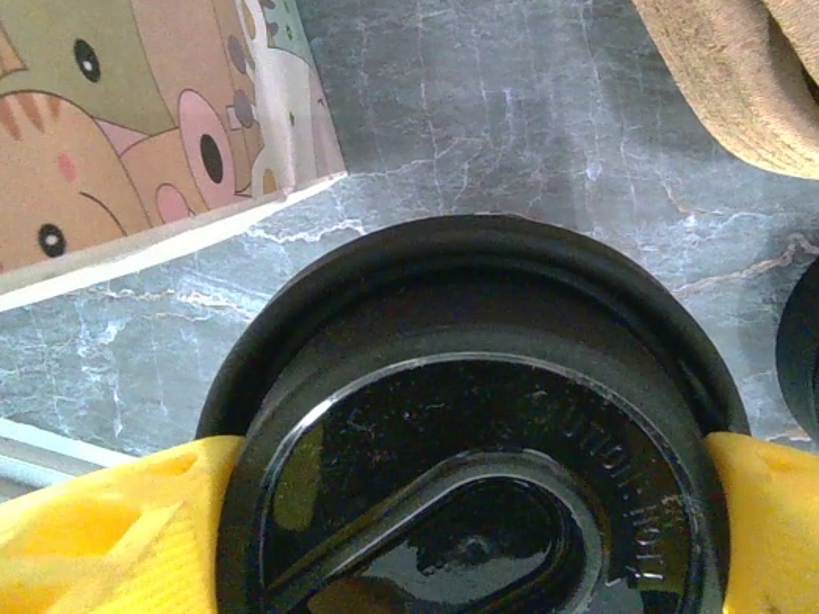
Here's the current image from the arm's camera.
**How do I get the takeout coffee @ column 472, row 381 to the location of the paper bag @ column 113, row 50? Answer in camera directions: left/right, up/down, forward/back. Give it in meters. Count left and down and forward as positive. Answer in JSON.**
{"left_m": 0.05, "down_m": -0.04, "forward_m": 0.01}

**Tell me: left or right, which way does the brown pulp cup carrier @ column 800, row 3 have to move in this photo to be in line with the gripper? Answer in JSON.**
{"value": "left"}

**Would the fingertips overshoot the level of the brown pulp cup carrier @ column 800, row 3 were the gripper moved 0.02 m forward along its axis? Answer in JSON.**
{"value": false}

